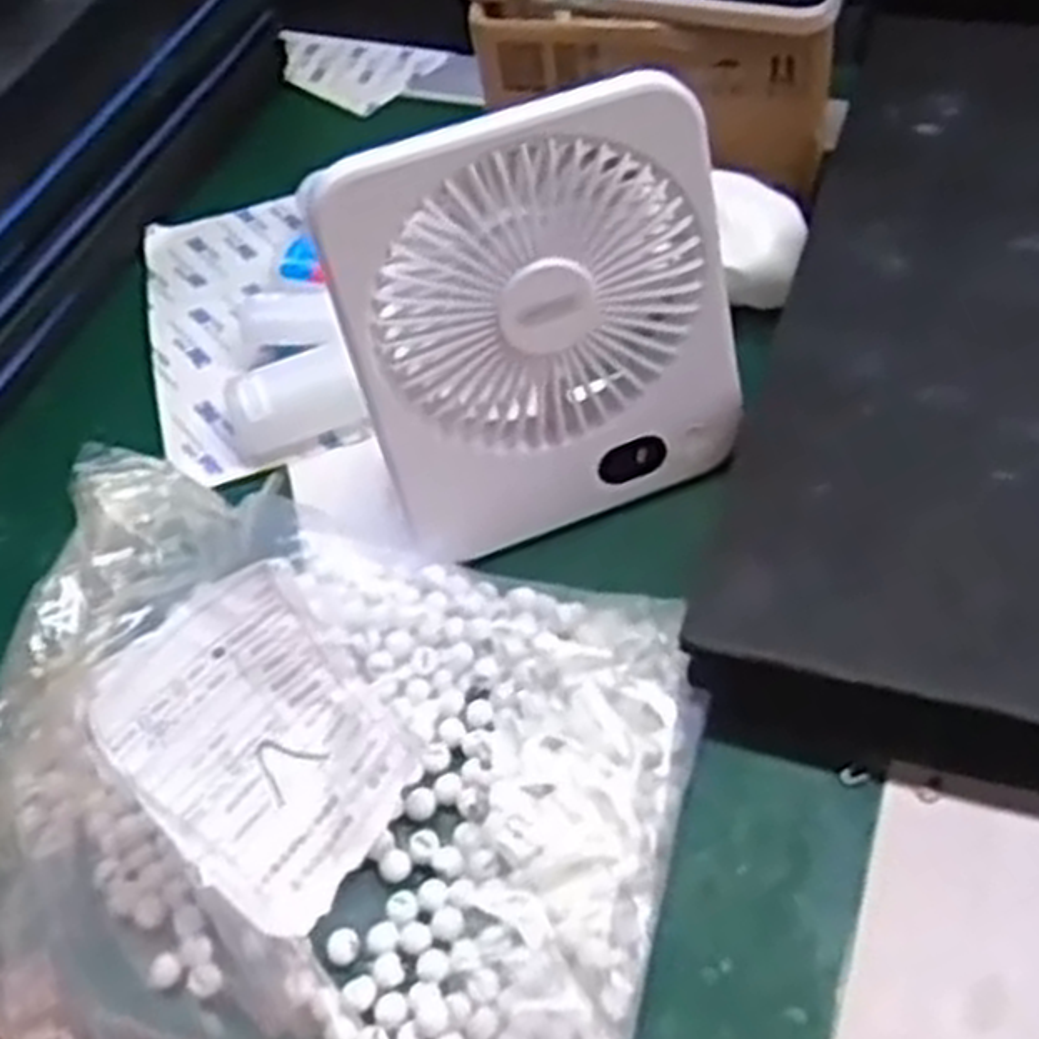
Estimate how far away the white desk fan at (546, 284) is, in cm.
45.2
